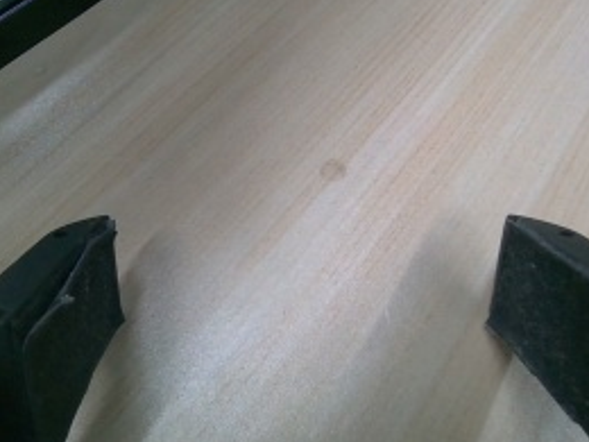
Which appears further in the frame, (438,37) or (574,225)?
(438,37)

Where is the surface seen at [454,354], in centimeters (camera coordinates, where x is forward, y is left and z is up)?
(10.2, -3.2, -2.7)

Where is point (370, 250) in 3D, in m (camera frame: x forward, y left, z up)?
(0.112, -0.017, -0.007)

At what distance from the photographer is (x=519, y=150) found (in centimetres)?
12.8

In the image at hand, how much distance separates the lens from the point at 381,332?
104 millimetres

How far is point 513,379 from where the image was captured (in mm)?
101

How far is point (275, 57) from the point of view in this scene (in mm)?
138

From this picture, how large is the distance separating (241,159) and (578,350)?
0.080 metres

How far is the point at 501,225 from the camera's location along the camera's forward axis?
0.386 feet

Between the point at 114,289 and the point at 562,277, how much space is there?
75 millimetres

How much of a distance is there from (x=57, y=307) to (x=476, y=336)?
0.081 m

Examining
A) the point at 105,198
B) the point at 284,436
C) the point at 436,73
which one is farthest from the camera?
the point at 436,73

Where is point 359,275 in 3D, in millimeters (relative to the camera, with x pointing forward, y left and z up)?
(109, -14, -12)

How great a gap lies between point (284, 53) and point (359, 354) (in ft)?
0.280

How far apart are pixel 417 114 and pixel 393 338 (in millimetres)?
61

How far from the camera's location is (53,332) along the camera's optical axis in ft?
0.218

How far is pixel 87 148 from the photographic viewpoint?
120 millimetres

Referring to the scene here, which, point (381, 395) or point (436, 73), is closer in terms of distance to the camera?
point (381, 395)

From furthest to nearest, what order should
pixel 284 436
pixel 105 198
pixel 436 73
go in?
pixel 436 73 → pixel 105 198 → pixel 284 436

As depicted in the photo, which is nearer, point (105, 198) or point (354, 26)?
point (105, 198)

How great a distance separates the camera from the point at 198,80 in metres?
0.132

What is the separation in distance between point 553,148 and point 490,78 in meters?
0.026

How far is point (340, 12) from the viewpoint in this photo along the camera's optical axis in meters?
0.148
